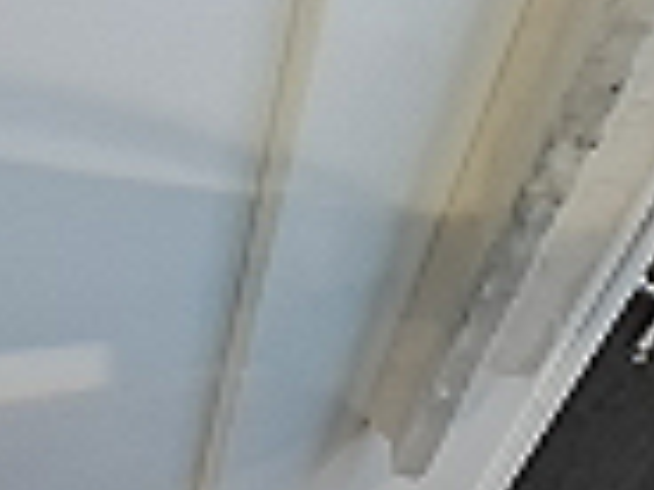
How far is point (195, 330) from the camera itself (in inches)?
5.26

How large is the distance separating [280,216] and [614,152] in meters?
0.129

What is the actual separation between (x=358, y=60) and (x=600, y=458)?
1.608 metres

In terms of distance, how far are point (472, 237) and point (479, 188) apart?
0.046 ft

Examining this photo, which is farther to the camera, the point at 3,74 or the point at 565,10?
the point at 565,10

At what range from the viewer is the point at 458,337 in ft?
0.595

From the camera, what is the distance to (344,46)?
0.394 feet

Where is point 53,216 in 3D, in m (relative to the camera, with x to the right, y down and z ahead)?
(-0.040, -0.004, 0.096)

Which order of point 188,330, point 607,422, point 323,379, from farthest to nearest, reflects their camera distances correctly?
point 607,422, point 323,379, point 188,330

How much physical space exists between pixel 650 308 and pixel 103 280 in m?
2.252

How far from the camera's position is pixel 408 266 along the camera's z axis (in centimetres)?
18.7

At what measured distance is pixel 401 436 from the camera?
0.203 metres

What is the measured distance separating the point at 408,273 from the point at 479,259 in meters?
0.026

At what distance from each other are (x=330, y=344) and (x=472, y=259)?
4.6 centimetres

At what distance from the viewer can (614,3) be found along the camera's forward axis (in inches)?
5.28

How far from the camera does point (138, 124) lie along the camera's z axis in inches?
3.87

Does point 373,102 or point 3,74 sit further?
point 373,102

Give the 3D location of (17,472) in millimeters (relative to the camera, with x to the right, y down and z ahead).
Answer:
(-56, 42, 118)

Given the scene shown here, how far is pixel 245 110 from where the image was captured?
112mm

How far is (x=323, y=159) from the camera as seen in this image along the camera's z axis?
13.3 cm

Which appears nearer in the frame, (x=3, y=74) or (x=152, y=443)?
(x=3, y=74)

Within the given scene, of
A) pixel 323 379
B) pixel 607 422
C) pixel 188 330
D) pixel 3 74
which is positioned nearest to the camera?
pixel 3 74

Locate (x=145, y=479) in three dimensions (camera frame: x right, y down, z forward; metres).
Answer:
(-0.042, 0.055, 0.150)
